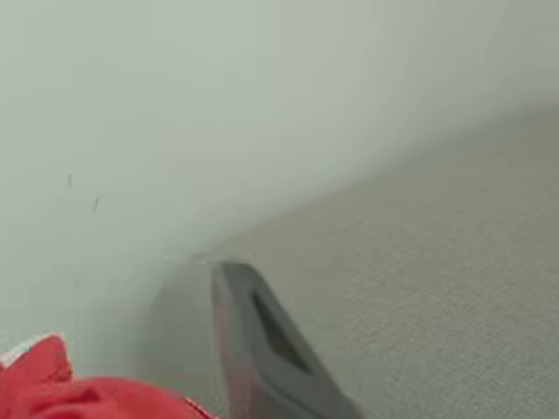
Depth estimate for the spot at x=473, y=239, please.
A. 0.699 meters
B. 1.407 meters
A. 0.699 meters
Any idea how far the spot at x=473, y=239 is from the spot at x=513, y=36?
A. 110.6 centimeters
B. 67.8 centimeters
B. 67.8 centimeters
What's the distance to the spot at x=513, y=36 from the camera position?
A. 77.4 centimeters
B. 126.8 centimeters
B. 126.8 centimeters
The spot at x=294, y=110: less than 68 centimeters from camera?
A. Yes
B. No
B. No
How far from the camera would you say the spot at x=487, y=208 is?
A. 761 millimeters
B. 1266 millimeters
A. 761 millimeters
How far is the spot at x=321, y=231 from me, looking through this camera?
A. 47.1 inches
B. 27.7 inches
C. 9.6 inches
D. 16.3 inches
B. 27.7 inches
